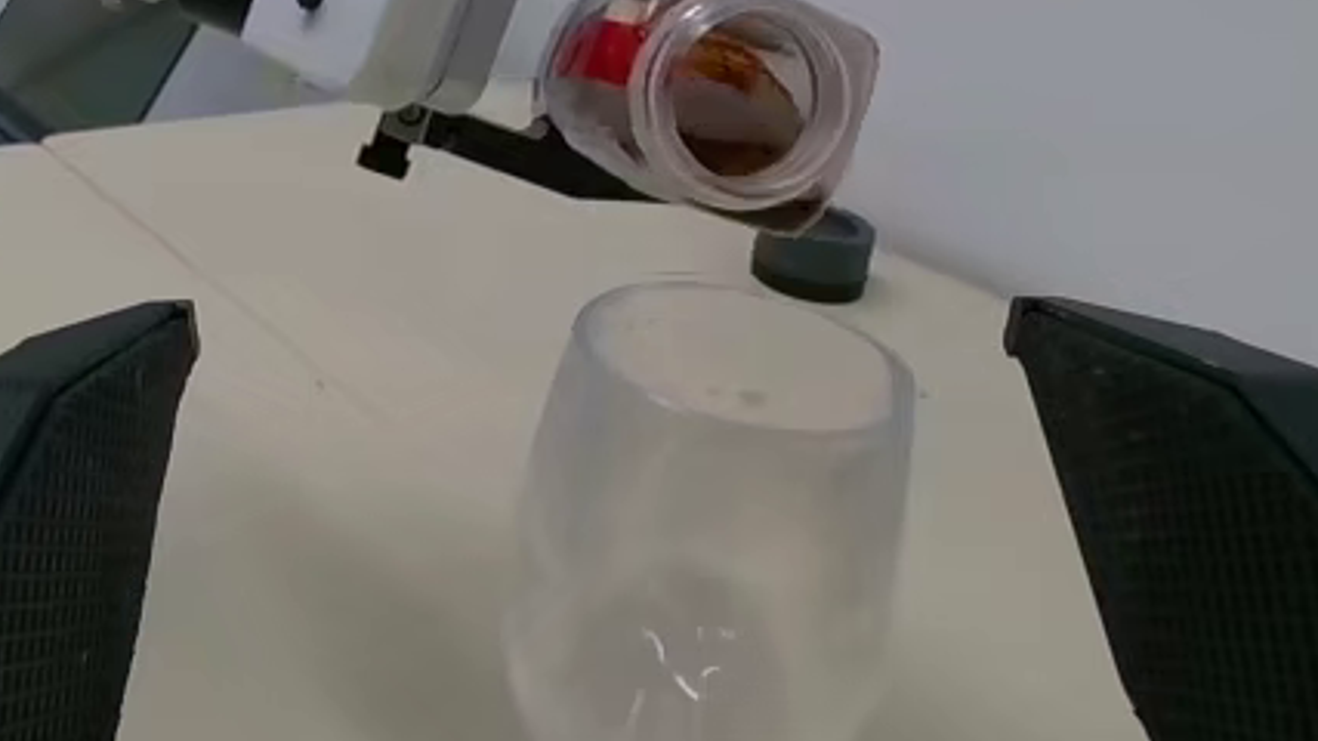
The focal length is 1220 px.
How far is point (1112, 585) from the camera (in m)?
0.088
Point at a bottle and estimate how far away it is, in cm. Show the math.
Position in the image: (692, 78)
Edges: (553, 33), (853, 145)
Span in the image = sqrt((853 - 553)^2 + (145 - 33)^2) = 320 px
Physical span ≈ 6.0 cm
Depth = focal length * physical span / span in the image = 1220 * 6.0 / 320 = 22.9 cm
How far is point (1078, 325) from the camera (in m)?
0.094
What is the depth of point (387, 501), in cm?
39.9
